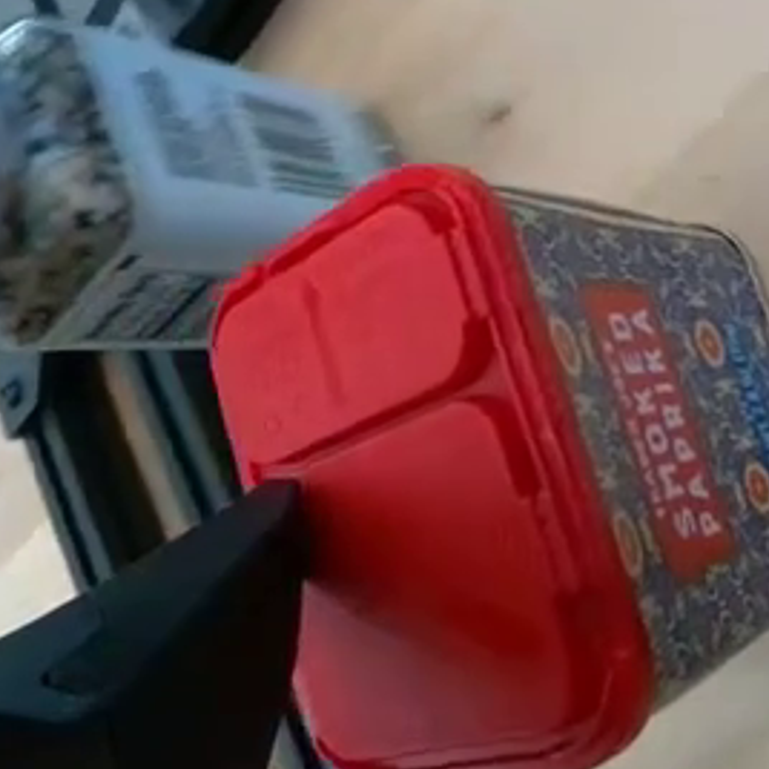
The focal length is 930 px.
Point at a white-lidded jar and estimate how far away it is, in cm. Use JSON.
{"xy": [41, 176], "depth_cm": 14.2}
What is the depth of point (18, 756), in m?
0.049
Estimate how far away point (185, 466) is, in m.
0.232
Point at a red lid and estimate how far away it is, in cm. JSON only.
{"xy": [477, 655], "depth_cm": 9.1}
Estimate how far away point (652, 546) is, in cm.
9.5
